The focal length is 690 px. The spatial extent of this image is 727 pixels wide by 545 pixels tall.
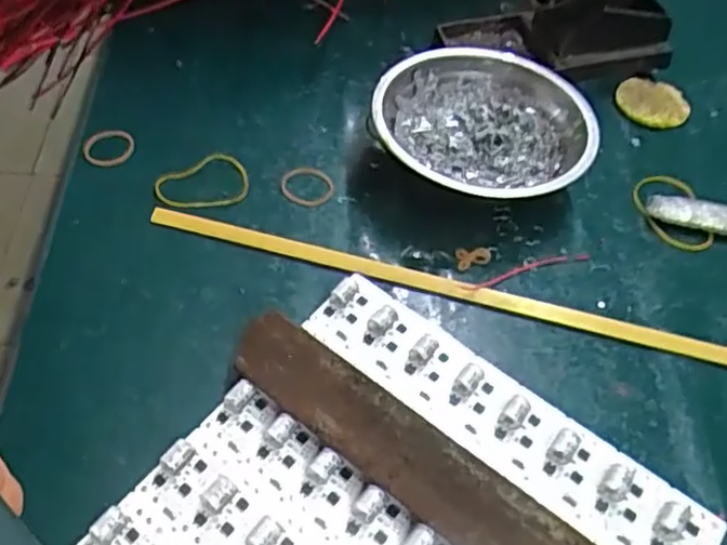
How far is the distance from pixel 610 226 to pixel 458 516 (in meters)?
0.209

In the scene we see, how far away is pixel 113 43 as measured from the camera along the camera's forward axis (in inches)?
20.37

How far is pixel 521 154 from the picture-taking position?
44.1cm

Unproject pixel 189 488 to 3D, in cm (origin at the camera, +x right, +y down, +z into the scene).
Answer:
(-7.6, 9.5, 29.7)

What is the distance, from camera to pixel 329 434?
30.5 centimetres

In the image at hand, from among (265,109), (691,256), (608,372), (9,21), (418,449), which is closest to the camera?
(418,449)

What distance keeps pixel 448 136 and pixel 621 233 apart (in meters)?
0.117

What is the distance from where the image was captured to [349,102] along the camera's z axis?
467mm

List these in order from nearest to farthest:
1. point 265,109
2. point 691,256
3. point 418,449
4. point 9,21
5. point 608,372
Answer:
point 418,449 → point 608,372 → point 691,256 → point 265,109 → point 9,21

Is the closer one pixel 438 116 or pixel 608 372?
pixel 608 372

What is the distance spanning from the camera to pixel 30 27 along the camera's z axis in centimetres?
53.7

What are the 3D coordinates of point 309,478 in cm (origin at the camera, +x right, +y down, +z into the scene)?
(-2.4, 9.1, 30.7)

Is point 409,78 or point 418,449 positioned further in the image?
point 409,78

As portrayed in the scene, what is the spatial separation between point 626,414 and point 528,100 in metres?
0.200

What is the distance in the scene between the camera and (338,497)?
11.99 inches

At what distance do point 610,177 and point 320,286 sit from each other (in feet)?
0.657

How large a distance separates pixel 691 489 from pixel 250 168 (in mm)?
286

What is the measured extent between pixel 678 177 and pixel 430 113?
157 mm

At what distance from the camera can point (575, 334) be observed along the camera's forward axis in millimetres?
376

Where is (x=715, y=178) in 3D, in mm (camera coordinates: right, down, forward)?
(214, -58, 452)

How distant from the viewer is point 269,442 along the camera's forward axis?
1.032 feet

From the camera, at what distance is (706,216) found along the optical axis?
42.5 cm

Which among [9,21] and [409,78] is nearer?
[409,78]
